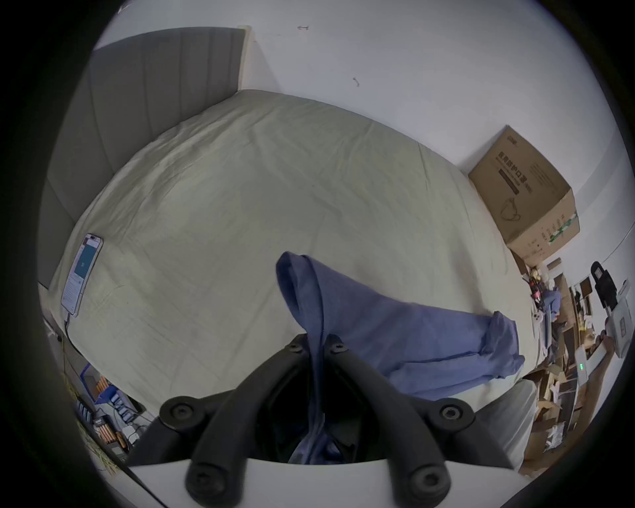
<question>i need the depth for the point at x=339, y=128
A) 595 mm B) 274 mm C) 404 mm</question>
<answer>A</answer>
<question>Which of these two is further from the camera: the point at x=331, y=101, the point at x=367, y=167?
A) the point at x=367, y=167 B) the point at x=331, y=101</question>
<answer>B</answer>
<question>am i right that the point at x=302, y=170 is further from camera than the point at x=286, y=238
A) Yes B) No</question>
<answer>A</answer>
<question>Depth reading at the point at x=217, y=157?
A) 353 mm B) 197 mm</question>
<answer>A</answer>
<question>Depth of the point at x=232, y=302 from the viewer?
A) 143 mm B) 226 mm C) 91 mm D) 357 mm</question>
<answer>B</answer>
<question>What is the distance between the point at x=339, y=128 and the point at x=217, y=157, measured point to point?
A) 215 mm B) 100 mm C) 466 mm</question>
<answer>C</answer>
<question>Roughly how far is the point at x=232, y=302 from the point at x=286, y=238 in the actual scene?
A) 62 mm B) 128 mm C) 183 mm D) 89 mm</question>
<answer>B</answer>
